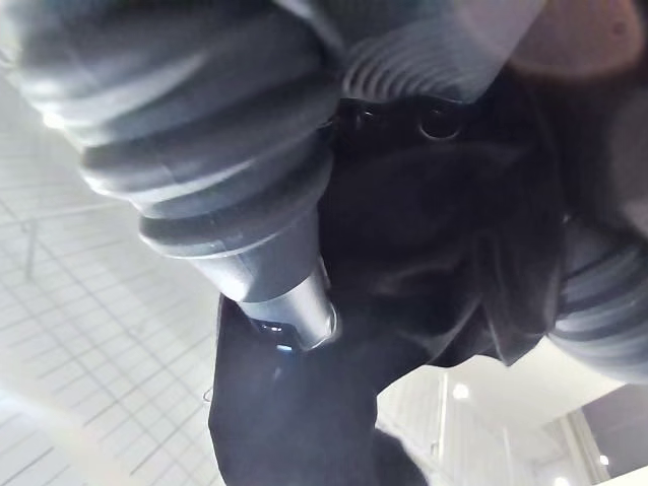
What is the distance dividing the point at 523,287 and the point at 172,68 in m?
0.08

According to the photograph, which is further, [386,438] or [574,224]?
[386,438]

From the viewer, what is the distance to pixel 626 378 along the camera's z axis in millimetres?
111

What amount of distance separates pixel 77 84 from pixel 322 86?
0.183 ft

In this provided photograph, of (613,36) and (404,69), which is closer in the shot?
(613,36)

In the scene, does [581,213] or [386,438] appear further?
[386,438]

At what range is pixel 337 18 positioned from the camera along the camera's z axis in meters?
0.08

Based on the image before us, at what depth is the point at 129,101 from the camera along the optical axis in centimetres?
3.7

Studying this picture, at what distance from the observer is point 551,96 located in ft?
0.36

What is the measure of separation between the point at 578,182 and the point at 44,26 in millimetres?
98

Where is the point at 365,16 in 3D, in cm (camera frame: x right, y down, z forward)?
(1.0, -5.8, 8.0)

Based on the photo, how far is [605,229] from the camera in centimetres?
6.7

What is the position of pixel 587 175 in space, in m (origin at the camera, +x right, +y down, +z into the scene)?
(0.054, -0.014, 0.064)

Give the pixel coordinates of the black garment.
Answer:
(435, 233)

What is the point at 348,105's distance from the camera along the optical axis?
0.08m

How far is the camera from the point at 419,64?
0.292 feet

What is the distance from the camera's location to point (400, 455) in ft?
0.34
